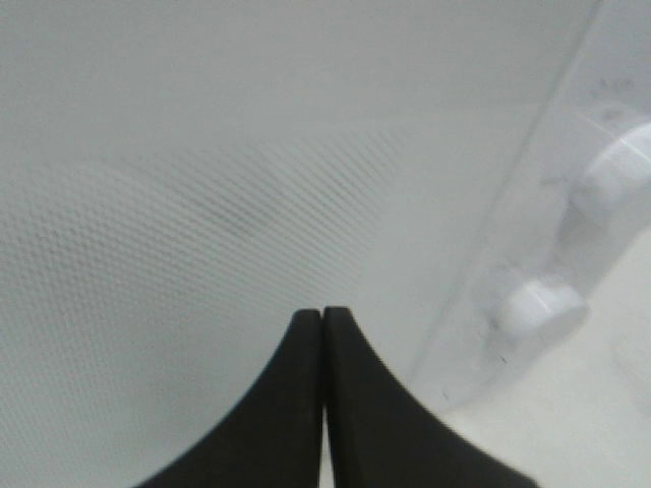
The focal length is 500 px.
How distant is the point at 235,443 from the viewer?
6.8 cm

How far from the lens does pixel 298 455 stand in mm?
64

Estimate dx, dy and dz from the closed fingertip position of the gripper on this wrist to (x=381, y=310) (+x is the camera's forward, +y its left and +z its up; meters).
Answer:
(0.108, -0.027, -0.009)

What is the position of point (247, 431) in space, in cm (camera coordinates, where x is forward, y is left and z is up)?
(7.1, 1.1, -3.0)

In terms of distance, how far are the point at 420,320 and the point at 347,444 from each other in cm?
19.2

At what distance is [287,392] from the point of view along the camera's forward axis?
0.082 metres

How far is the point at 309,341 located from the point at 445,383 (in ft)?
0.767

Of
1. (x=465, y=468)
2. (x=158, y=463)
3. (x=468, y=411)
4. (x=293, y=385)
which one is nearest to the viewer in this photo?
(x=465, y=468)

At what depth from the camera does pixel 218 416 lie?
22.1 cm

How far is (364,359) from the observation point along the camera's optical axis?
92 mm

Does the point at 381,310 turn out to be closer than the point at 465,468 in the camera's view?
No

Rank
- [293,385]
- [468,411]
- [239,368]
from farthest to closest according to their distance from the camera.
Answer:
[468,411]
[239,368]
[293,385]

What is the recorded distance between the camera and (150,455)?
0.714 feet

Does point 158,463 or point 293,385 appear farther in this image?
point 158,463

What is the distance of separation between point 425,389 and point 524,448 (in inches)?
2.64

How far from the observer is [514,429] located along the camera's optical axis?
305 millimetres

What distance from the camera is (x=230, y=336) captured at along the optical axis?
18.8 cm

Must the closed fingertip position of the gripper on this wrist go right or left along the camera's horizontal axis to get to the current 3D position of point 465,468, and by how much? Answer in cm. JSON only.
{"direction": "right", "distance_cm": 1.7}

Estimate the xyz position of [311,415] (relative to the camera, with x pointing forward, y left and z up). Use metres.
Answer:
(0.076, 0.002, -0.029)

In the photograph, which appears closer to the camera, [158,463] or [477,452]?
[477,452]

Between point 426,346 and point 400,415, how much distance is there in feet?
0.680

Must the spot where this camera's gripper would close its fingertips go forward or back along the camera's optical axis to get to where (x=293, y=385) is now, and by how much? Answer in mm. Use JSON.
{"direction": "back", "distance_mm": 37}

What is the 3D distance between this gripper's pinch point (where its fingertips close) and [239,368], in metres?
0.093

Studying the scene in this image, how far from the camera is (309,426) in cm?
7.2

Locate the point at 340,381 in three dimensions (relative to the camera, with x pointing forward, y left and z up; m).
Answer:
(0.085, -0.003, -0.027)

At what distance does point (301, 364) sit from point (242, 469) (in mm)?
30
